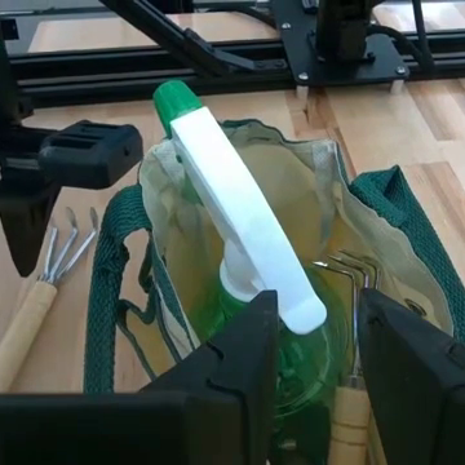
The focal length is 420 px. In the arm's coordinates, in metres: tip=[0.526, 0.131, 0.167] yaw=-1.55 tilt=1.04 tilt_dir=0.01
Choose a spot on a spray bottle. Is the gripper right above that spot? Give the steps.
Spray bottle: at (257, 279)
Where the gripper would land: (314, 341)
Offset right in the picture ≈ -0.018 m
Offset up in the picture ≈ 0.018 m
Picture right, in the arm's axes = (cos(yaw), sin(yaw)) = (cos(-1.55), sin(-1.55)) = (0.021, -1.000)
Picture up, in the arm's axes = (-sin(yaw), cos(yaw)) = (1.000, 0.021)
Move = offset right × picture right + offset up × picture up = -0.018 × (0.021, -1.000) + 0.018 × (1.000, 0.021) = (0.018, 0.018) m
Target = tip + move = (0.526, 0.131) + (0.018, 0.018) = (0.544, 0.149) m
Length of the move = √(0.018² + 0.018²) = 0.025 m
Lined up (within 0.02 m)? 0.025 ≥ 0.02, so no
